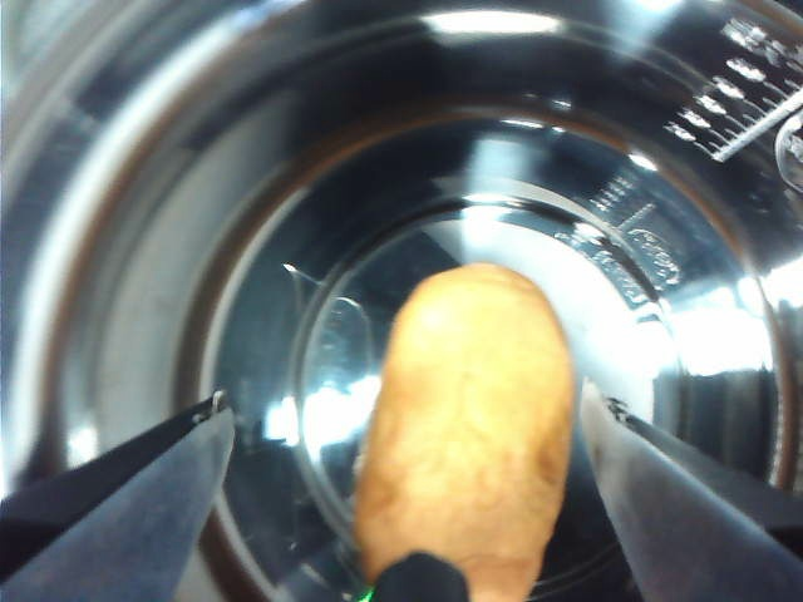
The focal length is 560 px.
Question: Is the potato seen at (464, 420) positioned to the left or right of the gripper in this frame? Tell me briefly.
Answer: The potato seen at (464, 420) lies to the gripper's right.

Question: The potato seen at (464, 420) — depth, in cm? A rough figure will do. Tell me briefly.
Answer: The distance from the camera to the potato seen at (464, 420) is 13 cm.

